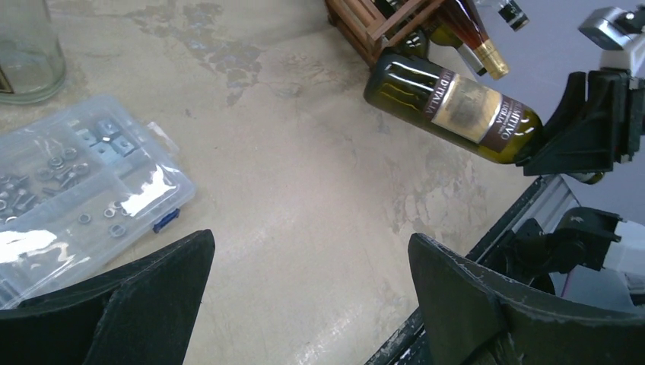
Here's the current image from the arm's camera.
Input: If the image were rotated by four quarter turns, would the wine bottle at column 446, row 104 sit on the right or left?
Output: right
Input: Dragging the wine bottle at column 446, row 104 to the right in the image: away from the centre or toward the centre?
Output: away from the centre
